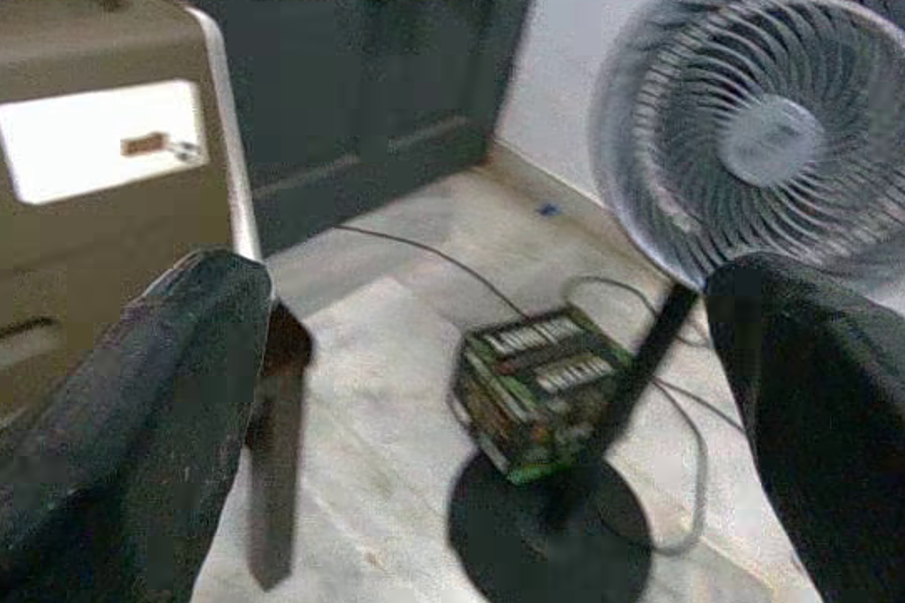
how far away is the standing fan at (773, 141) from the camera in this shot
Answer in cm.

46.0

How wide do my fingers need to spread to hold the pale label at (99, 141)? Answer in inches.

2.0

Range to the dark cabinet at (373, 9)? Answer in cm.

112.5

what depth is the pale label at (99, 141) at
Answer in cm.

35.9

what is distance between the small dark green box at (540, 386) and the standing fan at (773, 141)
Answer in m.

0.555

